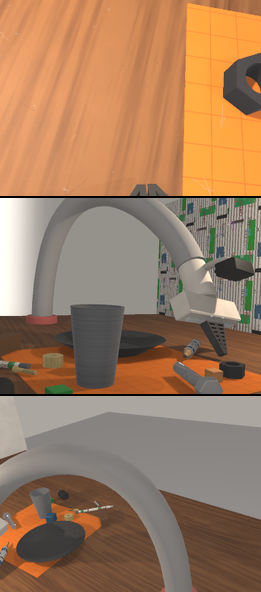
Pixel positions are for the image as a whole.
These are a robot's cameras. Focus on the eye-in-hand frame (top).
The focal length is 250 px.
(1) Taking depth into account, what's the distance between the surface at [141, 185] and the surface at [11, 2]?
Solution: 14.3cm
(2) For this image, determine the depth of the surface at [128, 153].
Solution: 14.4cm
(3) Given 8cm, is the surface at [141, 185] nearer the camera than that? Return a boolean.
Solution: false
